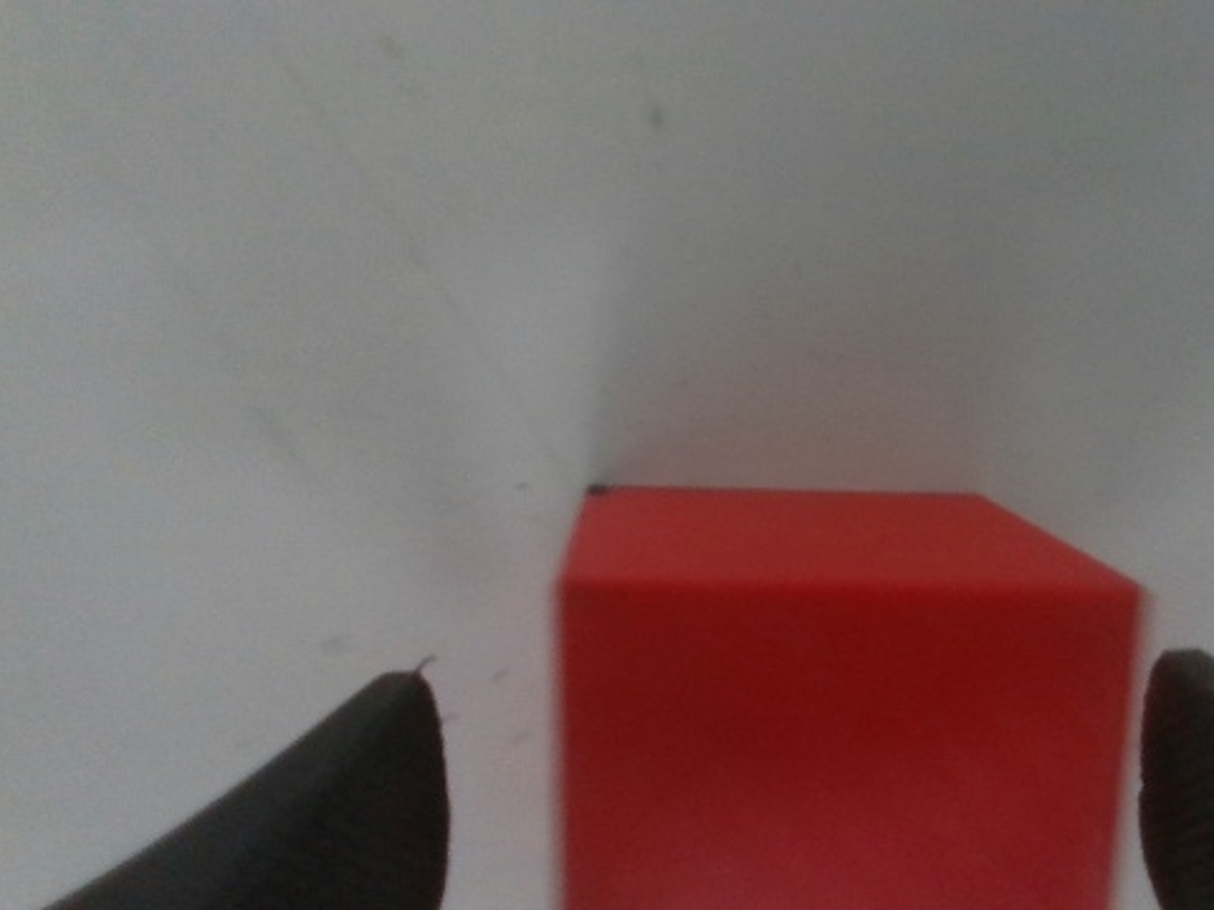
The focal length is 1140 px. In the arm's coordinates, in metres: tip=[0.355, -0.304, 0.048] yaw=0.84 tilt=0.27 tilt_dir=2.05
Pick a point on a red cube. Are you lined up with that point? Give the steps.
Red cube: pixel (846, 696)
Where the gripper would land: (802, 735)
Offset right in the picture: about 0.003 m
Offset up in the picture: about 0.008 m
Picture right, in the arm's axes = (cos(yaw), sin(yaw)) = (cos(0.84), sin(0.84)) = (0.667, 0.745)
Picture up, in the arm's axes = (-sin(yaw), cos(yaw)) = (-0.745, 0.667)
Move = offset right * picture right + offset up * picture up = 0.003 * (0.667, 0.745) + 0.008 * (-0.745, 0.667) = (-0.004, 0.008) m
Goal = tip + move = (0.355, -0.304) + (-0.004, 0.008) = (0.351, -0.296) m
Distance to move = sqrt((-0.004)^2 + 0.008^2) = 0.009 m
Lined up (within 0.02 m)? 0.009 < 0.02, so yes
